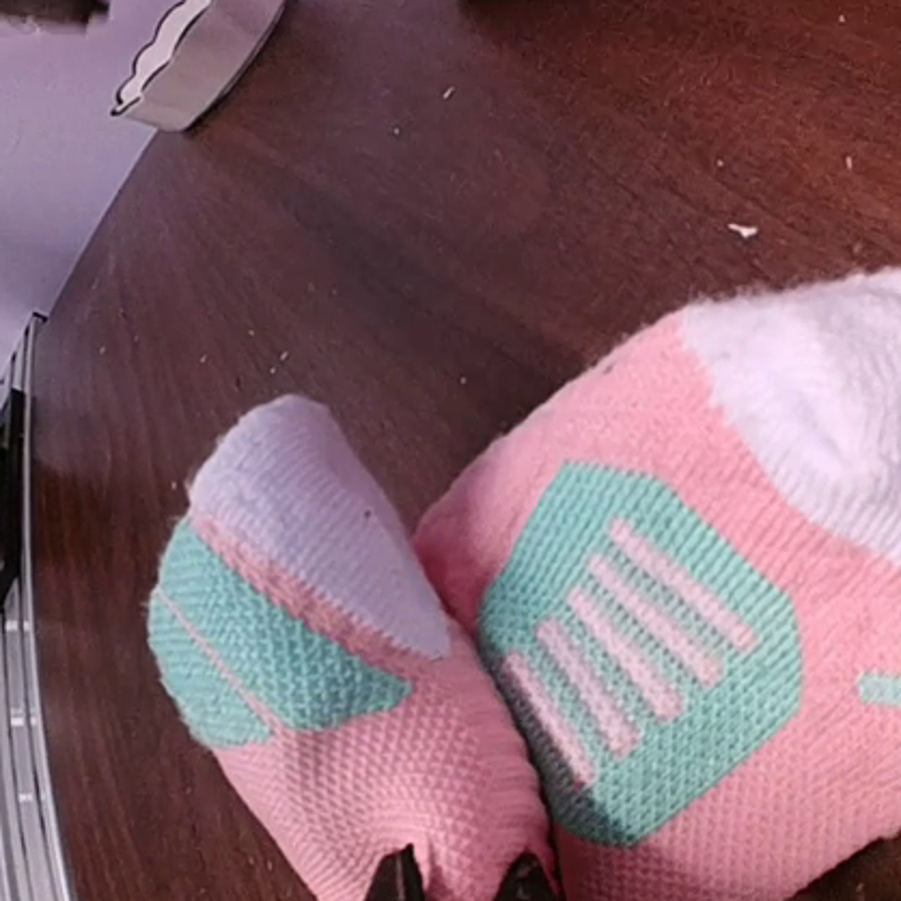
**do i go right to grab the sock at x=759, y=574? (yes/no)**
yes

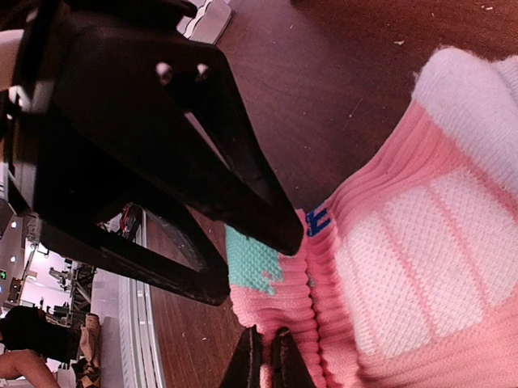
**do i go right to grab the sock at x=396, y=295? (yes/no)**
yes

